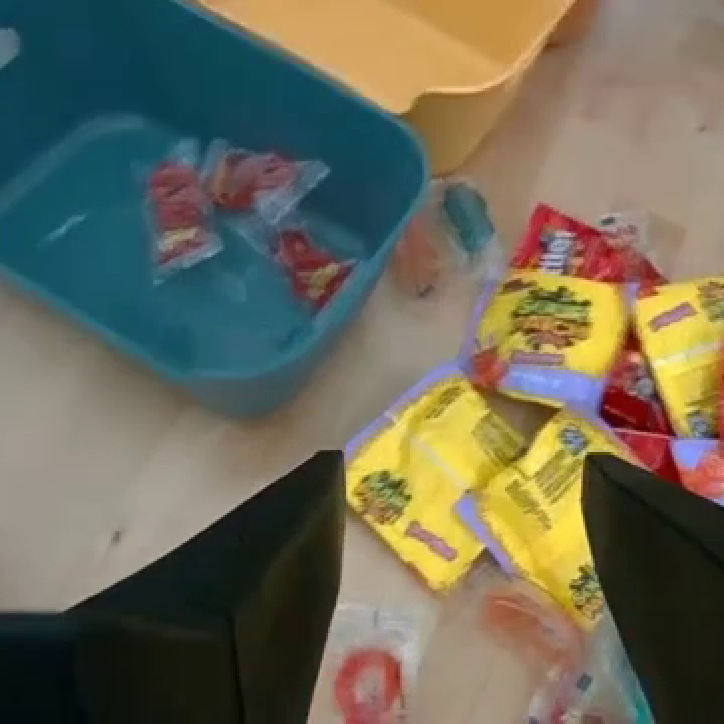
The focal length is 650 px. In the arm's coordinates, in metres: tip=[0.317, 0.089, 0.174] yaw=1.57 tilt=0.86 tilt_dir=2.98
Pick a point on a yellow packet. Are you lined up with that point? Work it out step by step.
Yellow packet: pixel (439, 443)
Spot straight below the gripper: (365, 622)
Offset right in the picture: about 0.028 m
Offset up in the picture: about 0.074 m
Picture right, in the arm's axes = (cos(yaw), sin(yaw)) = (cos(1.57), sin(1.57)) = (0.001, 1.000)
Picture up, in the arm's axes = (-sin(yaw), cos(yaw)) = (-1.000, 0.001)
Move = offset right * picture right + offset up * picture up = 0.028 * (0.001, 1.000) + 0.074 * (-1.000, 0.001) = (-0.074, 0.028) m
Goal = tip + move = (0.317, 0.089) + (-0.074, 0.028) = (0.243, 0.117) m
Distance to move = sqrt((-0.074)^2 + 0.028^2) = 0.079 m
Lined up (within 0.02 m)? 0.079 >= 0.02, so no
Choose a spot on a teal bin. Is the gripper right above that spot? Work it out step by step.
Teal bin: pixel (5, 163)
Spot straight below the gripper: (365, 622)
Offset right in the picture: about -0.184 m
Offset up in the picture: about 0.200 m
Picture right, in the arm's axes = (cos(yaw), sin(yaw)) = (cos(1.57), sin(1.57)) = (0.001, 1.000)
Picture up, in the arm's axes = (-sin(yaw), cos(yaw)) = (-1.000, 0.001)
Move = offset right * picture right + offset up * picture up = -0.184 * (0.001, 1.000) + 0.200 * (-1.000, 0.001) = (-0.200, -0.184) m
Goal = tip + move = (0.317, 0.089) + (-0.200, -0.184) = (0.117, -0.095) m
Distance to move = sqrt((-0.200)^2 + (-0.184)^2) = 0.272 m
Lined up (within 0.02 m)? 0.272 >= 0.02, so no
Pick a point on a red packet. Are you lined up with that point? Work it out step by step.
Red packet: pixel (318, 272)
Spot straight below the gripper: (365, 622)
Offset right in the picture: about -0.031 m
Offset up in the picture: about 0.159 m
Picture right, in the arm's axes = (cos(yaw), sin(yaw)) = (cos(1.57), sin(1.57)) = (0.001, 1.000)
Picture up, in the arm's axes = (-sin(yaw), cos(yaw)) = (-1.000, 0.001)
Move = offset right * picture right + offset up * picture up = -0.031 * (0.001, 1.000) + 0.159 * (-1.000, 0.001) = (-0.159, -0.031) m
Goal = tip + move = (0.317, 0.089) + (-0.159, -0.031) = (0.158, 0.058) m
Distance to move = sqrt((-0.159)^2 + (-0.031)^2) = 0.162 m
Lined up (within 0.02 m)? 0.162 >= 0.02, so no
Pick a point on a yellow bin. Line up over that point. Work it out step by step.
Yellow bin: pixel (435, 57)
Spot straight below the gripper: (365, 622)
Offset right in the picture: about 0.031 m
Offset up in the picture: about 0.338 m
Picture right, in the arm's axes = (cos(yaw), sin(yaw)) = (cos(1.57), sin(1.57)) = (0.001, 1.000)
Picture up, in the arm's axes = (-sin(yaw), cos(yaw)) = (-1.000, 0.001)
Move = offset right * picture right + offset up * picture up = 0.031 * (0.001, 1.000) + 0.338 * (-1.000, 0.001) = (-0.338, 0.031) m
Goal = tip + move = (0.317, 0.089) + (-0.338, 0.031) = (-0.021, 0.120) m
Distance to move = sqrt((-0.338)^2 + 0.031^2) = 0.339 m
Lined up already (within 0.02 m)? 0.339 >= 0.02, so no
